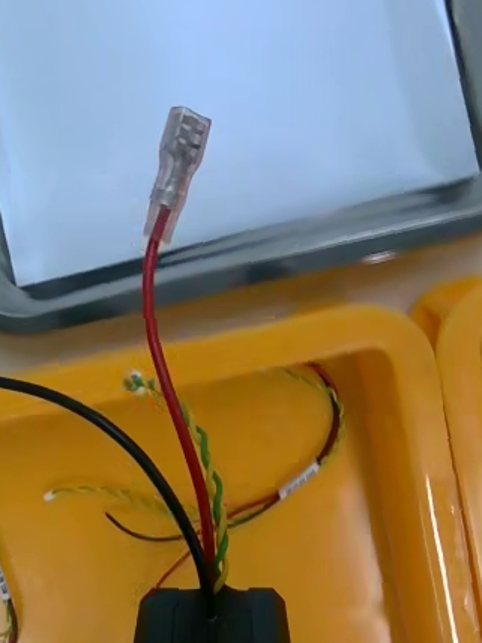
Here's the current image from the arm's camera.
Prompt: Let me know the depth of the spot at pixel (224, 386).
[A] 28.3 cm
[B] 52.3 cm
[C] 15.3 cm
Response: A

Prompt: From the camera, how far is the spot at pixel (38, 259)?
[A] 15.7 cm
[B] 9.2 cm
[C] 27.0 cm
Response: C

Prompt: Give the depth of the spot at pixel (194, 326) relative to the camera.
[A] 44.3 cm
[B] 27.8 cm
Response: B

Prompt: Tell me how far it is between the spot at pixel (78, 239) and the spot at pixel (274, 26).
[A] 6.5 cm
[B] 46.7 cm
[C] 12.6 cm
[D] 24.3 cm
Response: C

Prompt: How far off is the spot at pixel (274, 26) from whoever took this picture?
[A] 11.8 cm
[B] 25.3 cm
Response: B

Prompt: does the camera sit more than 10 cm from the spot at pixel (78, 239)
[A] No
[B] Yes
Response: B

